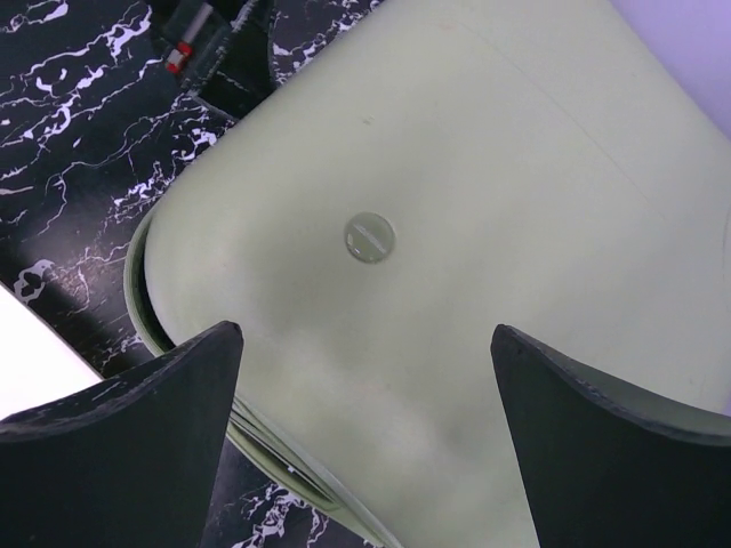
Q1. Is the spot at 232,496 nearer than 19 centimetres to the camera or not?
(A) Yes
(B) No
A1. (B)

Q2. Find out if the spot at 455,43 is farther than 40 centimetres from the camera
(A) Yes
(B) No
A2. (B)

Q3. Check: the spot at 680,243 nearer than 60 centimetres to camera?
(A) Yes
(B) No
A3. (A)

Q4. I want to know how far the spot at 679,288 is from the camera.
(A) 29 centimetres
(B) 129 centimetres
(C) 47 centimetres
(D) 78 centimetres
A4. (A)

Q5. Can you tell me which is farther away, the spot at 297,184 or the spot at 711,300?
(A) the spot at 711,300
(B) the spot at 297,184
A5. (A)

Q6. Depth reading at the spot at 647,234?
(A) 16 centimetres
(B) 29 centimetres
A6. (B)

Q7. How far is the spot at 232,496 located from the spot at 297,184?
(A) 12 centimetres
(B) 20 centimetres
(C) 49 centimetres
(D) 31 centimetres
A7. (D)

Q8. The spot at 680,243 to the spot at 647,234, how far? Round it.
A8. 3 centimetres

